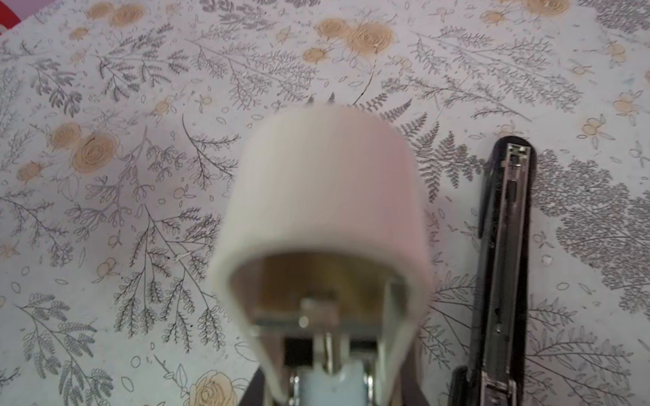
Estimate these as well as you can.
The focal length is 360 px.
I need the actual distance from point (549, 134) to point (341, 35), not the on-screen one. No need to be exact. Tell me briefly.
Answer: My estimate is 20 cm.
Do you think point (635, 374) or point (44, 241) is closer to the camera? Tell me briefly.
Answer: Point (635, 374) sits closer.
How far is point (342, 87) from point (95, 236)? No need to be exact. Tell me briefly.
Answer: The distance is about 22 cm.
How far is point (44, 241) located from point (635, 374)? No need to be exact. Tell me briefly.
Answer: It comes to 39 cm.
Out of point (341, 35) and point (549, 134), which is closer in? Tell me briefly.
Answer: Pretty sure it's point (549, 134).
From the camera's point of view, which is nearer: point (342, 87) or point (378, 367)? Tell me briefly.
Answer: Should be point (378, 367).
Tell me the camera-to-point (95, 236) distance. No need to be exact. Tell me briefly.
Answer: It's roughly 27 cm from the lens.
